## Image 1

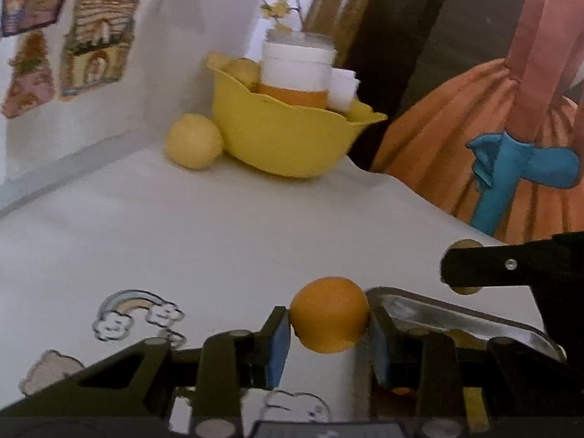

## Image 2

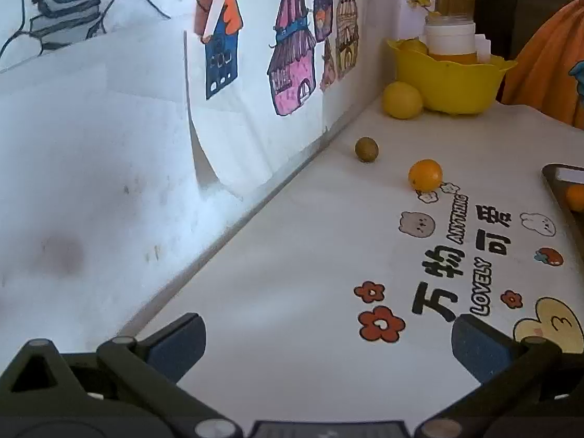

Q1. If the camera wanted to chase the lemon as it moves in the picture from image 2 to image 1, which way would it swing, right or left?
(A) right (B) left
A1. B

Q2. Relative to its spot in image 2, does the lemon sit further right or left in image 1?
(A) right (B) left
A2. B

